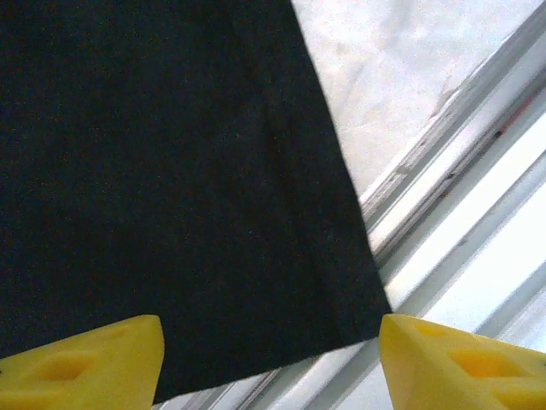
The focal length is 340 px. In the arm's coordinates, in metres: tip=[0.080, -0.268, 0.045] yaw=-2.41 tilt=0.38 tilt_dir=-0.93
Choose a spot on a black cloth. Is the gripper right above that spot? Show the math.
Black cloth: pixel (177, 187)
Spot straight below the gripper: (267, 300)
Error right in the picture ≈ -0.031 m
Error up in the picture ≈ 0.040 m
Picture right, in the arm's axes = (cos(yaw), sin(yaw)) = (cos(-2.41), sin(-2.41)) = (-0.744, -0.668)
Picture up, in the arm's axes = (-sin(yaw), cos(yaw)) = (0.668, -0.744)
Move = error right · picture right + error up · picture up = -0.031 · (-0.744, -0.668) + 0.040 · (0.668, -0.744) = (0.050, -0.009) m
New position = tip + move = (0.080, -0.268) + (0.050, -0.009) = (0.130, -0.277) m
Length of the move = √(0.050² + (-0.009)²) = 0.051 m
Lined up (within 0.02 m)? 0.051 ≥ 0.02, so no
